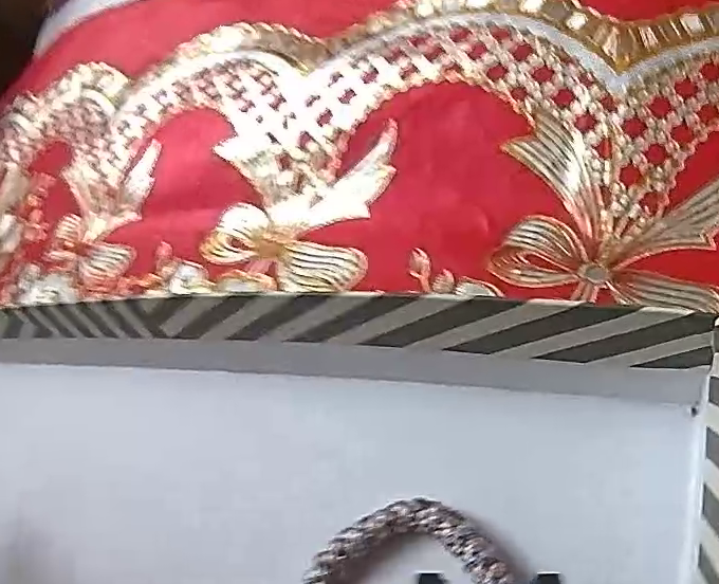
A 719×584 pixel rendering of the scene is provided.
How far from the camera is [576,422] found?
144mm

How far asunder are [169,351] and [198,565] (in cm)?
6.5

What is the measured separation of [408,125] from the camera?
20.9 centimetres

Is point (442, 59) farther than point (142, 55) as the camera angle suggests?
No

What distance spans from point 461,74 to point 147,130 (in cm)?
14.1

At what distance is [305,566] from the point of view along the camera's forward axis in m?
0.148

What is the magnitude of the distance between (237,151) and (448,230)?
91 millimetres

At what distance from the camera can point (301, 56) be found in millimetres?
241

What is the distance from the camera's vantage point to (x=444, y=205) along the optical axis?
0.653 feet

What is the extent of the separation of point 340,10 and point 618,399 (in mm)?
181

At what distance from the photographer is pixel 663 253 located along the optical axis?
6.60 inches

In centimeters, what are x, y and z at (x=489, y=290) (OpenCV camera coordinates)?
(3.7, -0.1, 18.4)

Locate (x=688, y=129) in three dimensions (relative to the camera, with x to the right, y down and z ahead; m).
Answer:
(0.093, -0.052, 0.171)

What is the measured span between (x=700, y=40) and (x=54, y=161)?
0.292 metres

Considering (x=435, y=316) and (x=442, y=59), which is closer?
(x=435, y=316)

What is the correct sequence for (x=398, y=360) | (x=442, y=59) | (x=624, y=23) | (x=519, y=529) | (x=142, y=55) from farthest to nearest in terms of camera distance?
(x=142, y=55) > (x=442, y=59) > (x=624, y=23) > (x=398, y=360) > (x=519, y=529)

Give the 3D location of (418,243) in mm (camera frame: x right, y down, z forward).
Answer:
(18, -15, 200)

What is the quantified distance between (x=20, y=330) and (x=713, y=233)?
9.00 inches

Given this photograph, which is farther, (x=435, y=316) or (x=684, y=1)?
(x=684, y=1)

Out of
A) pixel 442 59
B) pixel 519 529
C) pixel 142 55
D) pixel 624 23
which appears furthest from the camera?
pixel 142 55

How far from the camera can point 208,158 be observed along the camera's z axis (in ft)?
0.807

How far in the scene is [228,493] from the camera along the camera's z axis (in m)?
0.169

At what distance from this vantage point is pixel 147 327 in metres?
0.185
